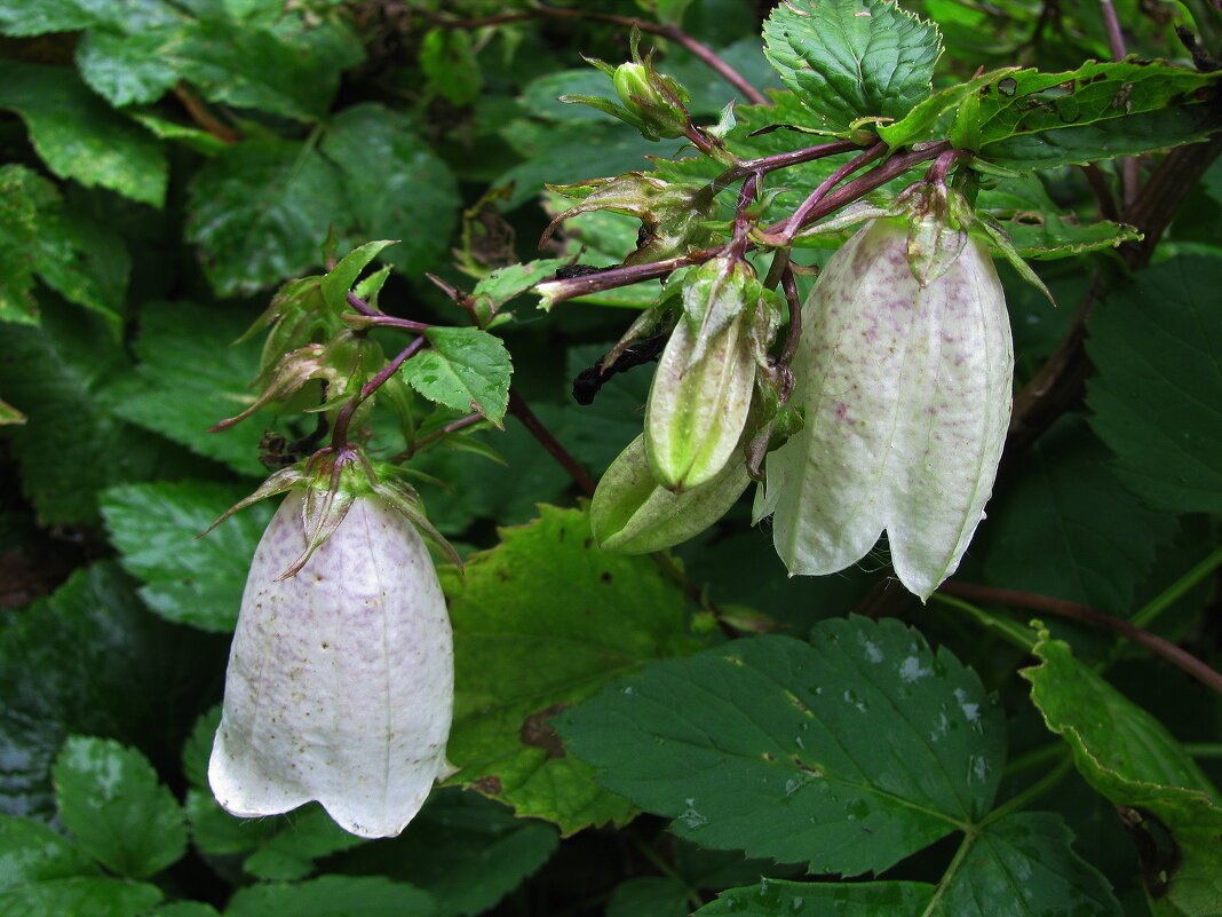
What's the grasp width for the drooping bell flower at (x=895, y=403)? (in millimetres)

28

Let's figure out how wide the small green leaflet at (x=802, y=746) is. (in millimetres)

38

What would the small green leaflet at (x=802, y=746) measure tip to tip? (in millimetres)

71

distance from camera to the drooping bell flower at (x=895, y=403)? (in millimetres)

191

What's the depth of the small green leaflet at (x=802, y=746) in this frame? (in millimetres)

237

